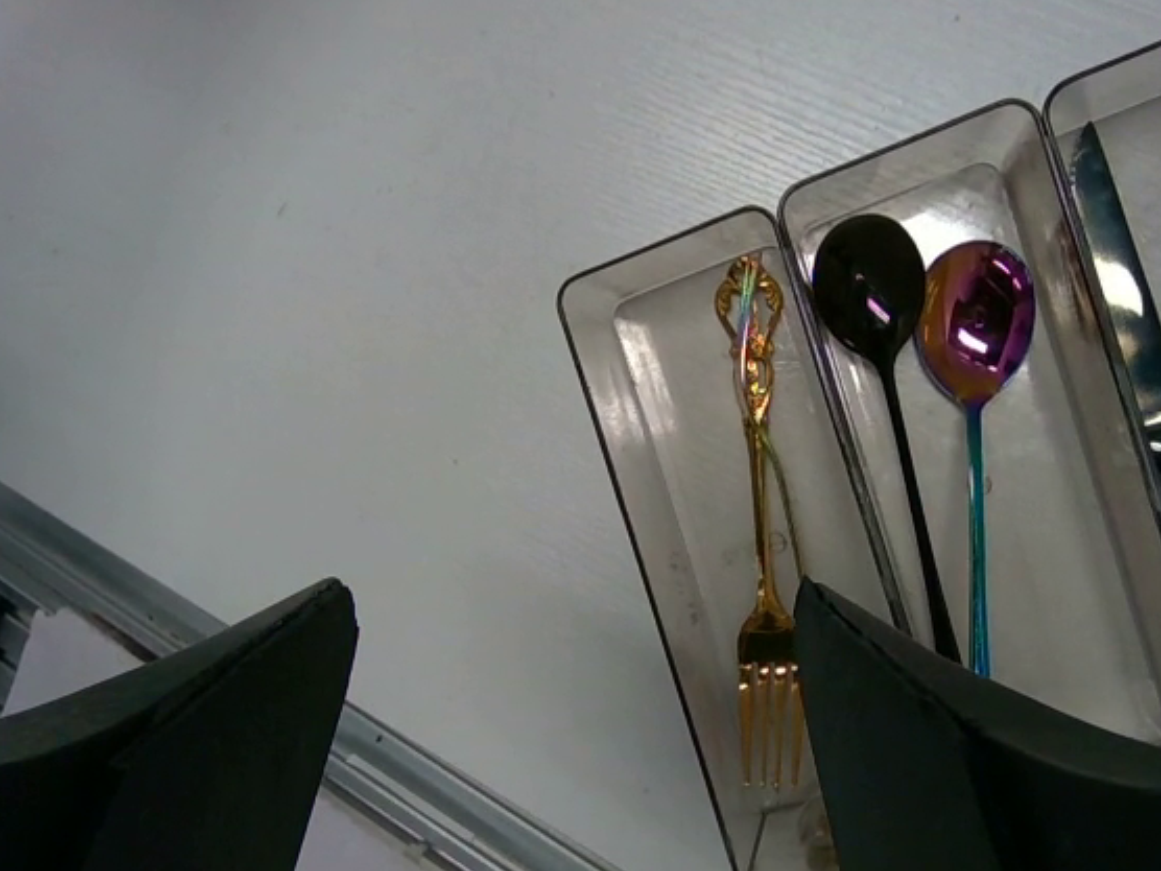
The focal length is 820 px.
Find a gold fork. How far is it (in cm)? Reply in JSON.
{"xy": [767, 671], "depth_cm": 32.4}
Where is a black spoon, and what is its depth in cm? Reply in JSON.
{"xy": [869, 276], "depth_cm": 29.3}
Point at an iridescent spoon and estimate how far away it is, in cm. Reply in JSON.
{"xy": [976, 328], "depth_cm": 28.2}
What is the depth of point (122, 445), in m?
0.424
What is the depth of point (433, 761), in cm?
39.2
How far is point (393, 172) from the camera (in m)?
0.360
